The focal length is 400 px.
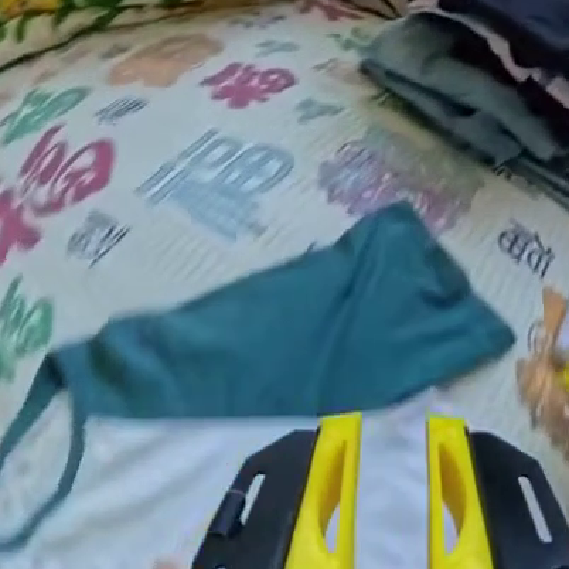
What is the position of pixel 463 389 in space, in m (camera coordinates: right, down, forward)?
(0.192, 0.108, 0.387)

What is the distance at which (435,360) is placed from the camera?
0.403 m

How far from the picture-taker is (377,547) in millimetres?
309

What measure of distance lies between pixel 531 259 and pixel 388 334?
25.0 centimetres

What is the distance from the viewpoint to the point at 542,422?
1.176 ft

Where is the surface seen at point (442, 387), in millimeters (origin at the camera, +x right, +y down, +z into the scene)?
(167, 105, 390)

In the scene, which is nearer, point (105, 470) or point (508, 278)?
point (105, 470)

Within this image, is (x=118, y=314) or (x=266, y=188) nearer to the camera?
(x=118, y=314)

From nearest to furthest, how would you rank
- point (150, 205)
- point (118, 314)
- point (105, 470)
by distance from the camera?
point (105, 470), point (118, 314), point (150, 205)

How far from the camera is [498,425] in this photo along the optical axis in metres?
0.362

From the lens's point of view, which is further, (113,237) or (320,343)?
(113,237)

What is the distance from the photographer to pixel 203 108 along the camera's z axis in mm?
670

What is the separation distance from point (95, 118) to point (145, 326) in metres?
0.481

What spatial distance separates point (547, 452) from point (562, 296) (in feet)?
0.733

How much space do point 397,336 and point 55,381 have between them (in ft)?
1.258

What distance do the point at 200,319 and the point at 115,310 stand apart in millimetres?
112

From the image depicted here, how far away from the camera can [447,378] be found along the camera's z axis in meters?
0.394

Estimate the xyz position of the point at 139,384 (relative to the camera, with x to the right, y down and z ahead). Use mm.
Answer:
(-151, 92, 394)

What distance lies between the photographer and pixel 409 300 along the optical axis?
44.4cm

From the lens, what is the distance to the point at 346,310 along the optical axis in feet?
1.440

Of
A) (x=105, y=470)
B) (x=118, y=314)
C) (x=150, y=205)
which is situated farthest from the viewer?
(x=150, y=205)

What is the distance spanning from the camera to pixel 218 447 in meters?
0.373

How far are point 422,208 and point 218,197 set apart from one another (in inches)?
10.67
